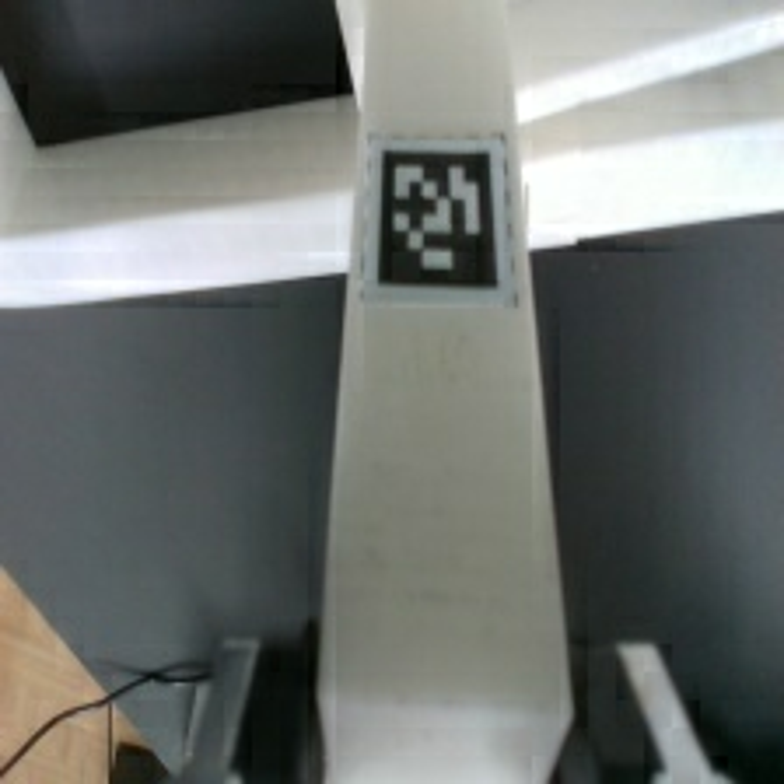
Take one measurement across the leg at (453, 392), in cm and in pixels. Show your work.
True span ≈ 2.9 cm
Opposite edges: (341, 392), (540, 392)
Apparent span = 540 − 341 = 199 px
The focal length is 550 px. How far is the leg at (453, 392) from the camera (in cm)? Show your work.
Depth = focal length × true span / apparent span = 550 × 2.9 / 199 = 8.0 cm
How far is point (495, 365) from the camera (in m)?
0.08
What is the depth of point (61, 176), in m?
0.21
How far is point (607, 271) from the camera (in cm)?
23.0
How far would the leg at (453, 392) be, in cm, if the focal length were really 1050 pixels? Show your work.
Depth = focal length × true span / apparent span = 1050 × 2.9 / 199 = 15.3 cm
